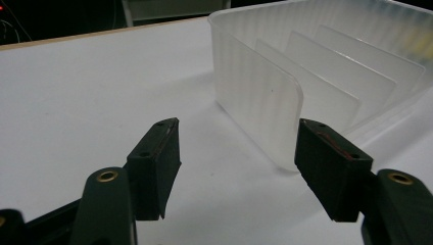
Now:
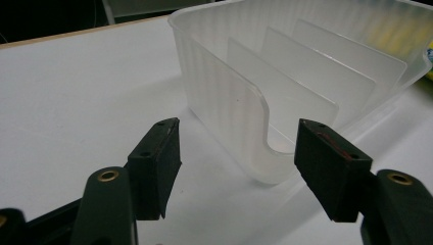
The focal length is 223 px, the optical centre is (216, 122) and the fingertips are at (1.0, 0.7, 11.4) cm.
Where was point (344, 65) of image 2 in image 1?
[366, 65]
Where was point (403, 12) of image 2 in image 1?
[422, 21]
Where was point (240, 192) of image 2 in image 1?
[263, 180]
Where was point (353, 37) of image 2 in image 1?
[372, 42]
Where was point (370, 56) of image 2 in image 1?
[389, 60]
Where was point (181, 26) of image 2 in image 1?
[218, 25]
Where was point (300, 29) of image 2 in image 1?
[322, 33]
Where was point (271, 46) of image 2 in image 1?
[294, 48]
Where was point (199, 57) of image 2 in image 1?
[236, 52]
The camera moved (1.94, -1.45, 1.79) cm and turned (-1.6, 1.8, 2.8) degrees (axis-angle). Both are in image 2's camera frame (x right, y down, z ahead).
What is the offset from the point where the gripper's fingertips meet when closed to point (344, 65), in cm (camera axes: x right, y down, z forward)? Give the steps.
Same point in image 1: (366, 65)
Lens distortion: small, but there's too little parallax to triangulate reliably
Depth ≈ 16.8 cm
Right of the camera ≈ 9.8 cm
Down from the camera ≈ -4.3 cm
From the fingertips = (right, down, depth) - fingertips = (9.8, -4.3, 16.8) - (1.0, 0.7, 11.4) = (8.8, -5.0, 5.4) cm
Between the fingers? no
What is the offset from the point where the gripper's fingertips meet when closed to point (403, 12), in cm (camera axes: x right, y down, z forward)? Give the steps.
Same point in image 1: (422, 21)
Lens distortion: small
With the camera's turn undone = (422, 21) rotated by (1.6, -1.8, -2.8) degrees = (407, 7)
Shift in y = 7 - 12 = -5 px, too small to triangulate
Depth ≈ 22.5 cm
Right of the camera ≈ 19.1 cm
Down from the camera ≈ -11.2 cm
From the fingertips = (right, down, depth) - fingertips = (19.1, -11.2, 22.5) - (1.0, 0.7, 11.4) = (18.1, -11.9, 11.1) cm
Between the fingers? no
